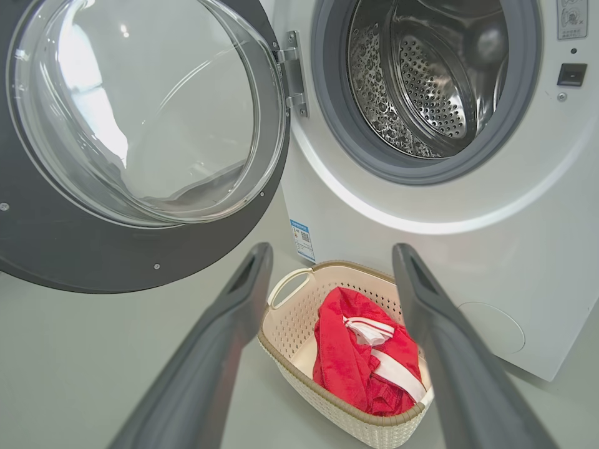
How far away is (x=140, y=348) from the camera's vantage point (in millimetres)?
680

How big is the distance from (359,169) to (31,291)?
98.5 cm

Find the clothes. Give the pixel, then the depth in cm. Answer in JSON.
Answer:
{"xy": [351, 368], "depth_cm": 45.0}

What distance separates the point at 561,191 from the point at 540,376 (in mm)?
334

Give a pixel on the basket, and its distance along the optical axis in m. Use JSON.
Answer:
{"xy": [296, 323], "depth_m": 0.567}

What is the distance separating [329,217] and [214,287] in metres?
0.378

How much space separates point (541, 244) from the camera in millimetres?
363

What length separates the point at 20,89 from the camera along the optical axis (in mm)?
266

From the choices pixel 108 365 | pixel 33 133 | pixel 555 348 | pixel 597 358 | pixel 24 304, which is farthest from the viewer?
pixel 24 304

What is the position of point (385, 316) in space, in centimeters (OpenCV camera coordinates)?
(15.9, 16.7, 55.2)

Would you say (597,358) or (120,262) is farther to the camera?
(597,358)

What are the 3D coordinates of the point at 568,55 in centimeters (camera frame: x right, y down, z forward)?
(26.2, -16.6, 28.5)

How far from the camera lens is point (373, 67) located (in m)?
0.751

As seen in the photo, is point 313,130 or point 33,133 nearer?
point 33,133

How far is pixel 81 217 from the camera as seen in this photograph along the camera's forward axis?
1.033 ft

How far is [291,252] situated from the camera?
91.4 cm

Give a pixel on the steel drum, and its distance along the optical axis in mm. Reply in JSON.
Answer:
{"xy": [432, 75], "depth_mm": 710}

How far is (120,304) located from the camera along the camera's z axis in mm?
819

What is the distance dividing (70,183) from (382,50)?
72.6cm

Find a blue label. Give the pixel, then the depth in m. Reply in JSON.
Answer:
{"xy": [303, 240], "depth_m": 0.762}

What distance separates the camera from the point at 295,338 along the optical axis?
57.2cm
